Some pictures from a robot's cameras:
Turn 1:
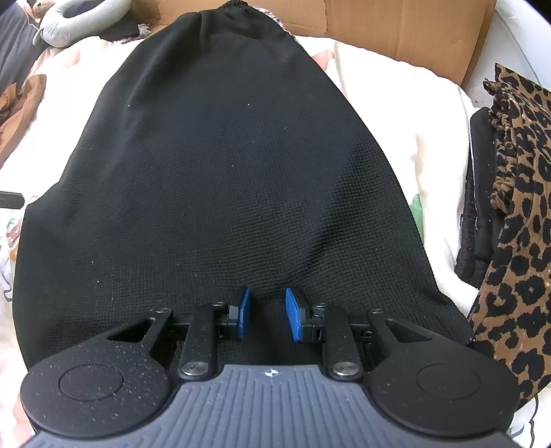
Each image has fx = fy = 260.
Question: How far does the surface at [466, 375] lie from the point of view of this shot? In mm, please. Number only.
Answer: 46

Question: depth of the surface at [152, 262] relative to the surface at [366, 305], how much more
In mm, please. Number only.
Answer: 31

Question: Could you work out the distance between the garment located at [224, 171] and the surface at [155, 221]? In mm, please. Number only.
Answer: 64

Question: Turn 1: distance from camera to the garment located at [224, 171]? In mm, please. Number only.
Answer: 188

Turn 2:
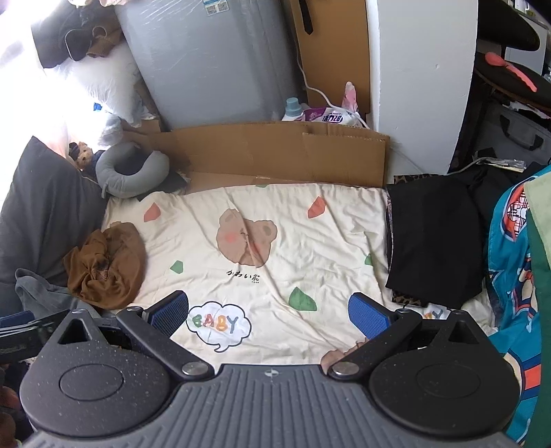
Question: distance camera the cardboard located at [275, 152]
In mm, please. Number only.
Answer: 790

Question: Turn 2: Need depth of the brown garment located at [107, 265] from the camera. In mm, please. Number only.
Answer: 731

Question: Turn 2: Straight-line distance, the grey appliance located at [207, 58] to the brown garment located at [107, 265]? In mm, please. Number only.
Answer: 737

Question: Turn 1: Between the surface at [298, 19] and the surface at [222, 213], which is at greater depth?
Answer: surface at [298, 19]

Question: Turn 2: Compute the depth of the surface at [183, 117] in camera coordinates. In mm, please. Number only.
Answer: 820

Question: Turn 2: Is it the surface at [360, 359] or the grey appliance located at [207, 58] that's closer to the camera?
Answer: surface at [360, 359]

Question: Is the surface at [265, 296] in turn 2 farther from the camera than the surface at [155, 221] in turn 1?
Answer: Yes

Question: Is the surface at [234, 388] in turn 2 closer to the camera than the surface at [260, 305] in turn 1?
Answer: Yes

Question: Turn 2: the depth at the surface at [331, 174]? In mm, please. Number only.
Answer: 778

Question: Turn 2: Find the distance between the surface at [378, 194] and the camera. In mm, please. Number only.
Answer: 720

